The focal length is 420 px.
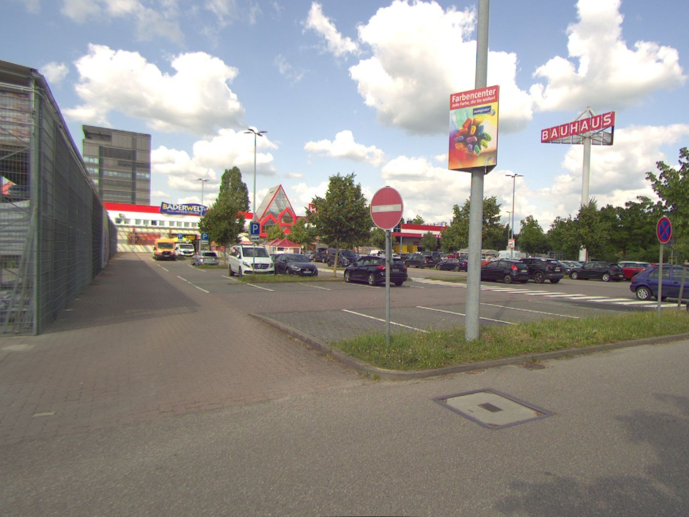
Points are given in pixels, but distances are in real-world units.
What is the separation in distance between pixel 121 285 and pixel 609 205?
40753 mm

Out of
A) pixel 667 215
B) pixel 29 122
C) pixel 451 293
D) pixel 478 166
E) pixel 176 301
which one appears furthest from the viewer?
pixel 451 293

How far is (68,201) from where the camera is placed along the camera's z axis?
12.7m

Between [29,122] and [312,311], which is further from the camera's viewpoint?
[312,311]

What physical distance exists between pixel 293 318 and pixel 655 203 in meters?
9.82

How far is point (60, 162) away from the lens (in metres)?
10.9

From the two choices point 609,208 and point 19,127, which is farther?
point 609,208

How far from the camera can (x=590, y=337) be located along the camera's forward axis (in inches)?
277

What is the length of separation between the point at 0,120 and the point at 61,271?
405cm

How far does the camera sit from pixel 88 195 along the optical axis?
19891 millimetres

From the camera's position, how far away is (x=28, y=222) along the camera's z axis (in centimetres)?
783

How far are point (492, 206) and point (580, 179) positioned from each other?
39.8 meters

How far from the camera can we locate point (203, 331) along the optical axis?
7.89 metres

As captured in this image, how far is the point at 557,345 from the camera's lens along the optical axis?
655cm

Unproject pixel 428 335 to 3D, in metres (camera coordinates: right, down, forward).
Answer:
(1.31, 1.15, 6.52)

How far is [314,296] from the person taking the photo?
14.5 metres

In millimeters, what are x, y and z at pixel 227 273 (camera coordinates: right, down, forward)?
(-6886, 871, 25571)

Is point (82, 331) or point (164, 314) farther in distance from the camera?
point (164, 314)

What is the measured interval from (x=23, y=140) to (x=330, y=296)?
28.6ft

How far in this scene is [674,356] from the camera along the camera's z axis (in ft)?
20.4

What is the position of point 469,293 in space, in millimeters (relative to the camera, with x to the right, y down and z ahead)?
(2055, 553, 6837)

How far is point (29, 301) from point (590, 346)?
9.57m

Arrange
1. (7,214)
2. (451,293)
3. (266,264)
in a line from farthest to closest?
1. (266,264)
2. (451,293)
3. (7,214)
